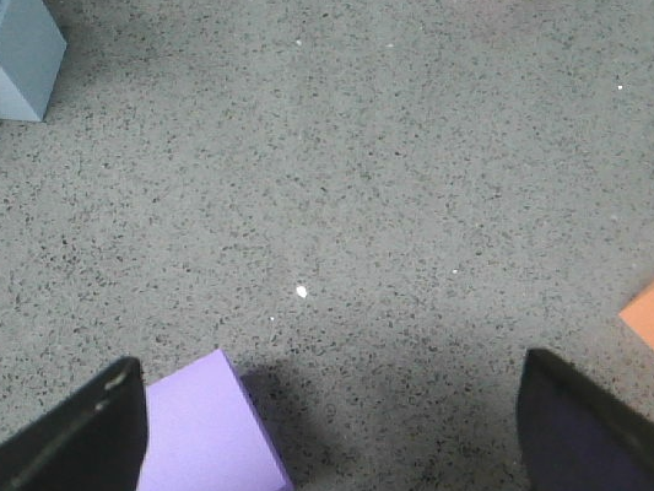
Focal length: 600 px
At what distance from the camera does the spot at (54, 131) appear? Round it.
36 cm
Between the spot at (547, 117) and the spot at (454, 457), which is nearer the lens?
the spot at (454, 457)
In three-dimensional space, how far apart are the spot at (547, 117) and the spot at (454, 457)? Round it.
21 cm
